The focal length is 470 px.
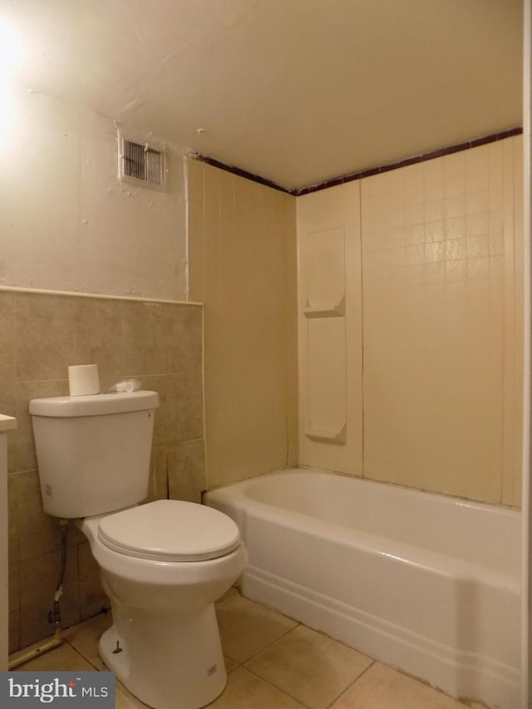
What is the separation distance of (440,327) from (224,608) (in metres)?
1.48

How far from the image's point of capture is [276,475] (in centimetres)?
238

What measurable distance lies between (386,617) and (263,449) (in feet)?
3.50

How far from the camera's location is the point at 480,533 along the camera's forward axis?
6.13ft

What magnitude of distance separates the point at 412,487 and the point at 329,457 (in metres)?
0.47

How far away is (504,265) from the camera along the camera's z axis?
1.90 metres

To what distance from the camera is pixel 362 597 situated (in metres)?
1.57

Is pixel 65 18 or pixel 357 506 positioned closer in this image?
pixel 65 18

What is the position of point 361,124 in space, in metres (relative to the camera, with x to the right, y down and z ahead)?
(0.38, -0.93, 1.88)

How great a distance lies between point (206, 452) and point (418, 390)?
1.02m

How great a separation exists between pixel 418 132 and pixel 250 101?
0.73 metres

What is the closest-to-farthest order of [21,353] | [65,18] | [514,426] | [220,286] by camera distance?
[65,18]
[21,353]
[514,426]
[220,286]

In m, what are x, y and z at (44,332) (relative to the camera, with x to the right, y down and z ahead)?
(-0.77, -0.07, 1.62)

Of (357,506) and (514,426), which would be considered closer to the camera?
(514,426)

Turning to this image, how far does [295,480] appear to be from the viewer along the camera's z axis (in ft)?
7.91

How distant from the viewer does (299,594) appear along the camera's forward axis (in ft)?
5.69

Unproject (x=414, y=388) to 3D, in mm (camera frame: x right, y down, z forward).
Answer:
(691, 159, 2170)

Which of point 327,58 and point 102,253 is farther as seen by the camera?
point 102,253

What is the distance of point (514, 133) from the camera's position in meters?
1.87

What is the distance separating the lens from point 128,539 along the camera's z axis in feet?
4.18

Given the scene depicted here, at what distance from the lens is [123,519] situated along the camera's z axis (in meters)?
1.41

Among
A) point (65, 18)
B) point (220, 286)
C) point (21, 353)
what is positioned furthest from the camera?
point (220, 286)

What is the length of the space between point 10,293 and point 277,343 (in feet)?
4.41
